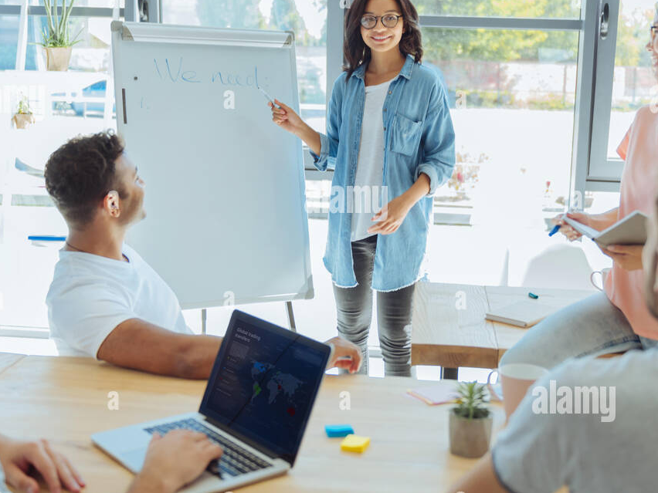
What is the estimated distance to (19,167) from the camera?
3.98m

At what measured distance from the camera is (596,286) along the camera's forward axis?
10.5ft

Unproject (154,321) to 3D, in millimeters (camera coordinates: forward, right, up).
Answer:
(2018, -432, -185)

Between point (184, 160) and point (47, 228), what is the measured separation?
1385mm

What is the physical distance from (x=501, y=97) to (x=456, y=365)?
201cm

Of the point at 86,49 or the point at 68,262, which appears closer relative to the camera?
the point at 68,262

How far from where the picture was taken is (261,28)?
3772 mm

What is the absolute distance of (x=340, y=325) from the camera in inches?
122

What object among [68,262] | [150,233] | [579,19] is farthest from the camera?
[579,19]

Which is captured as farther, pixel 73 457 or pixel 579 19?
pixel 579 19

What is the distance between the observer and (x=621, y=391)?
3.08 ft

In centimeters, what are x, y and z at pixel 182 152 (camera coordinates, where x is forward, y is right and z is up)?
(295, -53, 34)

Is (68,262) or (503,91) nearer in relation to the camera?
(68,262)

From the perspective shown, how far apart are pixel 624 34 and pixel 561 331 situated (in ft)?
7.16

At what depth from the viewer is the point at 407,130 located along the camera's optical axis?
2.90m

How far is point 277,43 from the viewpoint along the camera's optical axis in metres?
3.13

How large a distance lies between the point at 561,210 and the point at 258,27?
167cm

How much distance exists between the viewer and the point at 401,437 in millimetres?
1443

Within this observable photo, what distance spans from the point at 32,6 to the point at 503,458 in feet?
12.0

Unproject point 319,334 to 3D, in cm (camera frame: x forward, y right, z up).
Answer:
(409, -5, -44)

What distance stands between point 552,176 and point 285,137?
1433mm

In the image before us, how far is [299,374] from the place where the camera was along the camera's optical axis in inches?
53.9

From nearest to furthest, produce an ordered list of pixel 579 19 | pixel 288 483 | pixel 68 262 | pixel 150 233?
pixel 288 483 < pixel 68 262 < pixel 150 233 < pixel 579 19
